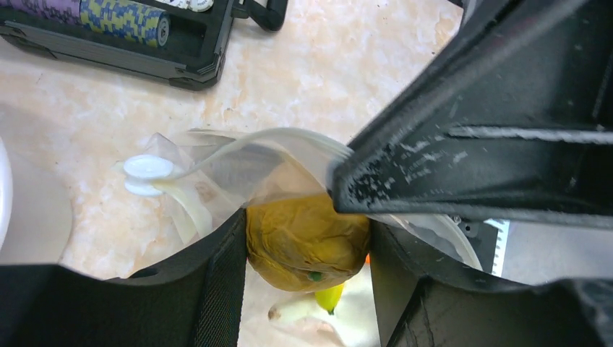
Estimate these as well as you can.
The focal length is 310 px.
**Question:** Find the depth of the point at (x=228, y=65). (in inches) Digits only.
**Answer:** 14.6

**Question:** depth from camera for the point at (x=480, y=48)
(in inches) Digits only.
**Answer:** 3.2

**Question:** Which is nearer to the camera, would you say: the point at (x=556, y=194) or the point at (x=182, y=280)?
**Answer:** point at (x=182, y=280)

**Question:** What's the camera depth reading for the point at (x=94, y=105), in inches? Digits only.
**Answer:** 12.8

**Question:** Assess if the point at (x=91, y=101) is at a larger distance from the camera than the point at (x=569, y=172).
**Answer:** yes

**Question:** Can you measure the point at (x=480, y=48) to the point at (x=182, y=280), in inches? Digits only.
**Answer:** 3.6

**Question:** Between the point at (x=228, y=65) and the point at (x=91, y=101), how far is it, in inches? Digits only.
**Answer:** 5.9

